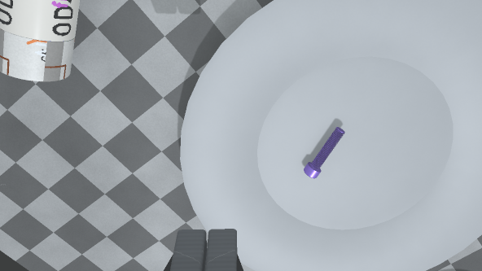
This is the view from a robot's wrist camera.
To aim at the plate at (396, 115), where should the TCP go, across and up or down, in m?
0.102 meters to the right, 0.005 meters up
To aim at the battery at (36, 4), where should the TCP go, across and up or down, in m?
0.073 meters to the left, 0.070 meters up
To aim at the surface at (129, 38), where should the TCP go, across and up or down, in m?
0.045 meters to the left, 0.049 meters up
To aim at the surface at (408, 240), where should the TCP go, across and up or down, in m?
0.122 meters to the right, 0.082 meters down
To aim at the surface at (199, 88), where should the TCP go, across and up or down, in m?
0.008 meters to the left, 0.026 meters up
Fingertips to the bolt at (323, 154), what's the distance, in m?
about 0.106 meters
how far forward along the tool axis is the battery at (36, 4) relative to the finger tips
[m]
about 0.067 meters
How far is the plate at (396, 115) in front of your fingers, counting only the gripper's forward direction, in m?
about 0.092 meters
